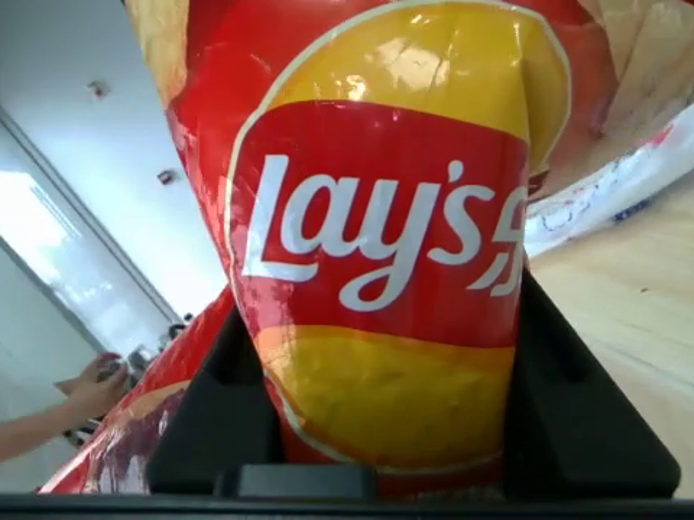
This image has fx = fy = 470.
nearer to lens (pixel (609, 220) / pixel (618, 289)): pixel (618, 289)
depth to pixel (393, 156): 6.1 centimeters
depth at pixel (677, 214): 37.3 centimeters
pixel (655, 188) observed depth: 39.2 centimeters
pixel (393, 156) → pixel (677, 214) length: 40.5 centimeters
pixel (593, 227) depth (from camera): 42.5 centimeters
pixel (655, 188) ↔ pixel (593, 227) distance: 5.7 centimeters
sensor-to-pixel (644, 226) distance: 38.8 centimeters
